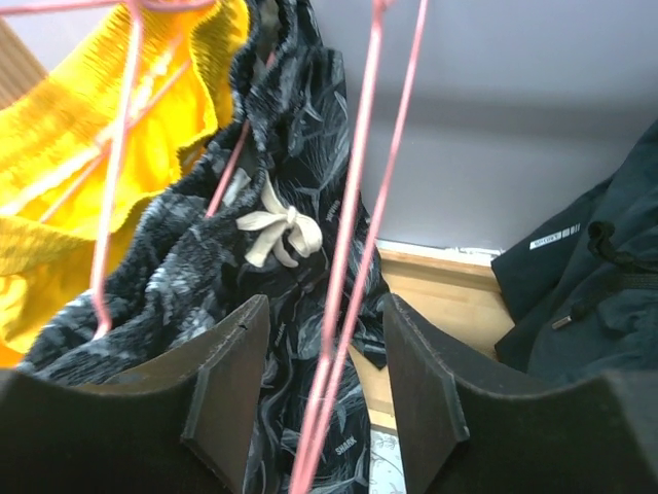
Question for the scene: gripper goes 0.02 meters ahead in its facing direction — is the dark patterned garment at (183, 275) still beyond it?
Yes
The dark patterned garment at (183, 275), left of the hand or right of it? Tell me briefly.
Looks like left.
Approach-axis distance from fingertips to the plain dark garment at (627, 314), please. I need it in m. A rough figure will do. Tell me briefly.
It's 0.05 meters.
How far should you strafe to line up with the plain dark garment at (627, 314), in m? A rough figure will do. Tell me briefly.
Best guess: 0.19 meters to the right.
